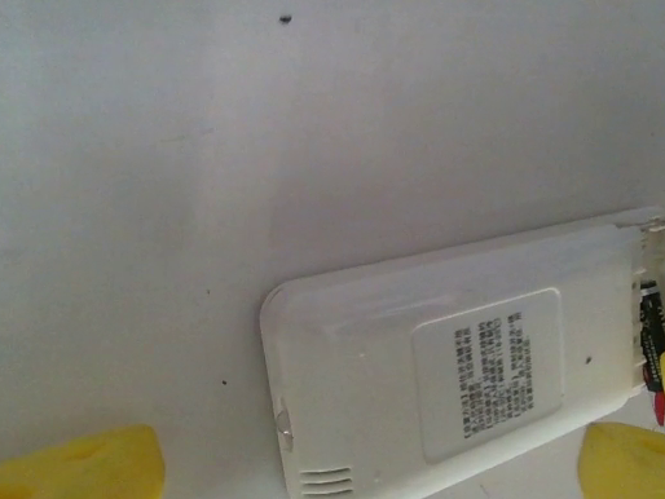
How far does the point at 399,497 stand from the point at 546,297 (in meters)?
0.06

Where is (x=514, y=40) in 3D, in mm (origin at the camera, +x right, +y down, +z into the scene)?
(46, -53, 128)

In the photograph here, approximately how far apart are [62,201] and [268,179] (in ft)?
0.12

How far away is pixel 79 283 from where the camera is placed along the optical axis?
0.09 metres

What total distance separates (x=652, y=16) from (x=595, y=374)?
0.11 m

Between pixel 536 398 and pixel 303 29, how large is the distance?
9.8 cm

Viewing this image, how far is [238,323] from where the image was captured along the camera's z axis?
0.11 meters

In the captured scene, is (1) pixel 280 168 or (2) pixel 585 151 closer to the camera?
(1) pixel 280 168

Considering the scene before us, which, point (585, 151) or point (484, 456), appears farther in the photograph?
point (585, 151)

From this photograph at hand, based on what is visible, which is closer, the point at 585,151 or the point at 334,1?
the point at 334,1

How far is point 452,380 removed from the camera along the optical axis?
0.349 ft

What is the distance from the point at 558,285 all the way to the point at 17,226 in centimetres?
11.1

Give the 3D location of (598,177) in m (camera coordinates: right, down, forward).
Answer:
(0.077, -0.021, 0.143)

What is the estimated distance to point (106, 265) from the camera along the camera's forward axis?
0.314 feet

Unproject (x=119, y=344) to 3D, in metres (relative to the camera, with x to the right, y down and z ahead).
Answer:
(-0.040, 0.018, 0.098)

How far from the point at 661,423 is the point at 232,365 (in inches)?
5.69

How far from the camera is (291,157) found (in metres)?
0.11

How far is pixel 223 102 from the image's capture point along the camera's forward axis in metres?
0.10

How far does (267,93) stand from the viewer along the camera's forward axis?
0.344 ft

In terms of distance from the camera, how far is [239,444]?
0.353ft

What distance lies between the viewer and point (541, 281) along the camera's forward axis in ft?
0.38
